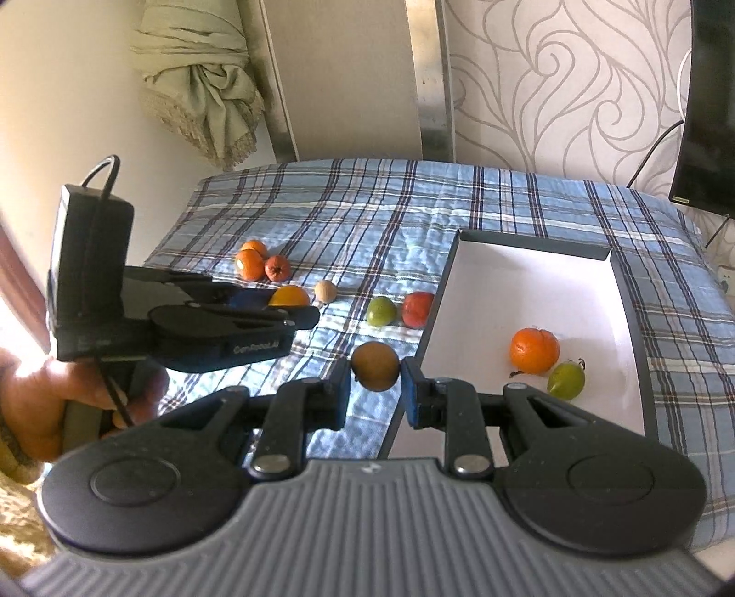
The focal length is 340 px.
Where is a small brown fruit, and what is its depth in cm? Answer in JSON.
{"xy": [375, 372], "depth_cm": 13.3}
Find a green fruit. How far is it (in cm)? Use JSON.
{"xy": [566, 379], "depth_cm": 20.7}
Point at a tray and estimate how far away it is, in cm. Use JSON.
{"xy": [636, 331], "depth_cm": 21.4}
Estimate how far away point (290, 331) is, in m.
0.191
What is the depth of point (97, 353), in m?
0.115
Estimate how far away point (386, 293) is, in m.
0.347
